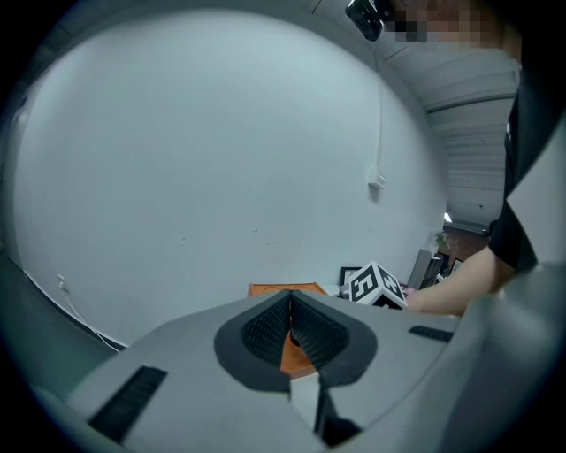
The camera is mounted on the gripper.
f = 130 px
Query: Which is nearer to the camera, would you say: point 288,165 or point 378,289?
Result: point 378,289
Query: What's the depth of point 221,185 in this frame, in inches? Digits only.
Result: 15.9
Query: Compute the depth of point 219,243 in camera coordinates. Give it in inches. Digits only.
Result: 17.1
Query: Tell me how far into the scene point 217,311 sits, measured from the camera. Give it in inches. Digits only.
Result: 2.6
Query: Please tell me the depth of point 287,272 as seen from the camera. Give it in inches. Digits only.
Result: 21.0
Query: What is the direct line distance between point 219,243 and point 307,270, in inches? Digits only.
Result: 14.6
